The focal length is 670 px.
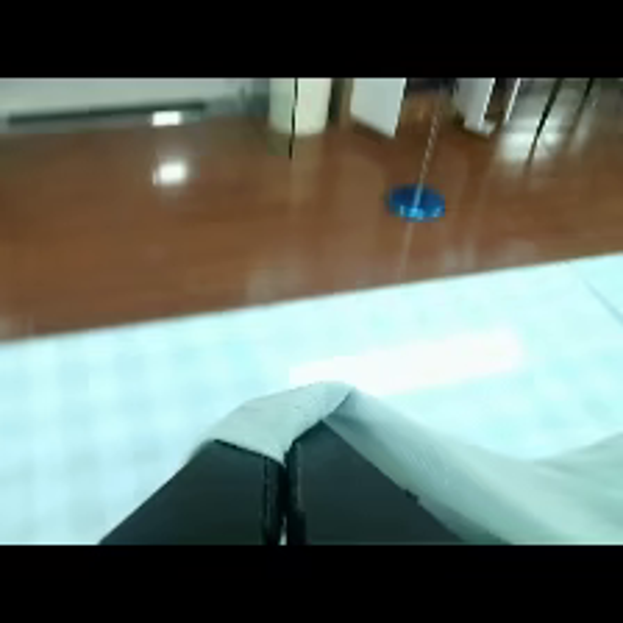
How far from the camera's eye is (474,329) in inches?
40.65

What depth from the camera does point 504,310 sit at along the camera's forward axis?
1073 millimetres

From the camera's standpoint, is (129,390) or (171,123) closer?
(129,390)

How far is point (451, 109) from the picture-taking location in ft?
8.524

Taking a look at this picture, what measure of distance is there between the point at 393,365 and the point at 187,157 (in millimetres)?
1477

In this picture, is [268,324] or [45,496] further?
[268,324]

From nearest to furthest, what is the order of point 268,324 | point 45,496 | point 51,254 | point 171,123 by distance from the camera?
point 45,496
point 268,324
point 51,254
point 171,123

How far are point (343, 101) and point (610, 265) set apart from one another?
1.541 m

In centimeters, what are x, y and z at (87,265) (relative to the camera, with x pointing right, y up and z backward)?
(-53.2, 14.9, -175.7)

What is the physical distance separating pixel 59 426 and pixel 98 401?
5.8 cm

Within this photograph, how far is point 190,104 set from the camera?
2.454 m

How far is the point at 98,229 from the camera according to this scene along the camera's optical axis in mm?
1880

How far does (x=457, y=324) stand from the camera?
3.408ft

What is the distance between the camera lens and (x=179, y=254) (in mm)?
1831

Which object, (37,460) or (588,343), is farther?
(588,343)

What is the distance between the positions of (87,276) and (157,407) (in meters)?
0.949

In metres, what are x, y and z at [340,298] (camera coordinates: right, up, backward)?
(0.080, 0.037, -1.057)

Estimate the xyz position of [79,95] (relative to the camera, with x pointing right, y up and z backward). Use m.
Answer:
(-0.727, 0.782, -2.303)

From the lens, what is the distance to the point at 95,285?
170.3cm

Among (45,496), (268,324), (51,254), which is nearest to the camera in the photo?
(45,496)

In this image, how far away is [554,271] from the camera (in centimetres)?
115.8

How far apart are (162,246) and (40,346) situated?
3.121 ft

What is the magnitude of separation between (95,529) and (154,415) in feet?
0.552
